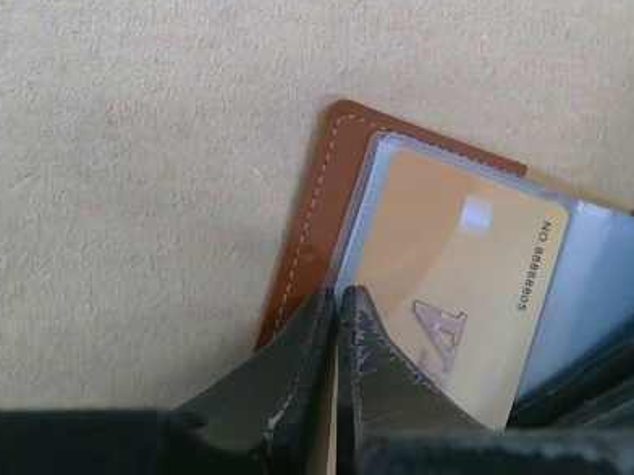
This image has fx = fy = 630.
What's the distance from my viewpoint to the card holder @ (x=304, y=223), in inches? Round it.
6 in
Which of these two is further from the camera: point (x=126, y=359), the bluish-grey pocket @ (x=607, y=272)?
the bluish-grey pocket @ (x=607, y=272)
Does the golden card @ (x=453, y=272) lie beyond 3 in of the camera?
yes
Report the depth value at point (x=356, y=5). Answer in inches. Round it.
6 in
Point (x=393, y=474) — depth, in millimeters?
32 mm
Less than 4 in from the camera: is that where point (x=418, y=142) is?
no
